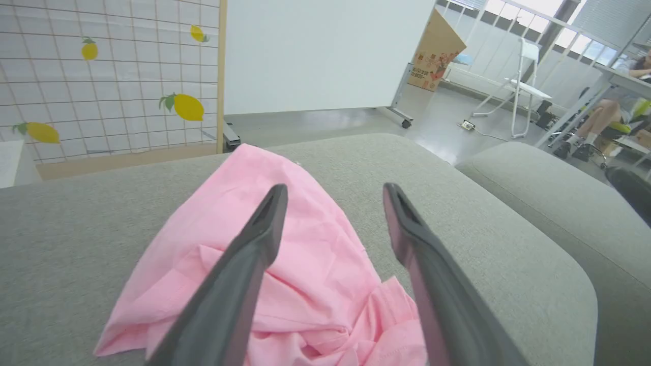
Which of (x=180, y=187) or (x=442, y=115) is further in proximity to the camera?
(x=442, y=115)

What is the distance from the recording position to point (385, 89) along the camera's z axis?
4.877ft

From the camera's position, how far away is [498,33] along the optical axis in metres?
3.279

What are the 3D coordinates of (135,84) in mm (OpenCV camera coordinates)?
(-477, -227, 632)

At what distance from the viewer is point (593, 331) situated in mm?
272

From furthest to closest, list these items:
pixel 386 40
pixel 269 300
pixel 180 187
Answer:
pixel 386 40 > pixel 180 187 > pixel 269 300

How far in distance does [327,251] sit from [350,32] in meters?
1.141

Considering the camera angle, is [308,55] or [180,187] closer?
[180,187]

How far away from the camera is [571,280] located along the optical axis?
0.331 metres

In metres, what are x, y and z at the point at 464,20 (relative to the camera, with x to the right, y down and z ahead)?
(1.935, -2.094, 3.360)

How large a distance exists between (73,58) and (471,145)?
2.022 metres

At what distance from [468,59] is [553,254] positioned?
334.0 cm

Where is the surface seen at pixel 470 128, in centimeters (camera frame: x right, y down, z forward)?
(119.6, -36.0, 201.8)

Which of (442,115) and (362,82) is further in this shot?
(442,115)

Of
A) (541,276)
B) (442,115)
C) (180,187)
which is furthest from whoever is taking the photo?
(442,115)

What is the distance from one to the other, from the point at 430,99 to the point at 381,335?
268.1cm

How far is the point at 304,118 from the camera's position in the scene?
1.353 m

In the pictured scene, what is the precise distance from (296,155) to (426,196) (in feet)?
0.713

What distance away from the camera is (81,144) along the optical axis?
0.641 metres

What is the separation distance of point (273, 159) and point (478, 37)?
13.855 feet

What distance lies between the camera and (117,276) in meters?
0.191

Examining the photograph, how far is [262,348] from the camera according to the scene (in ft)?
0.483

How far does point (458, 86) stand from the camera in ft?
10.743
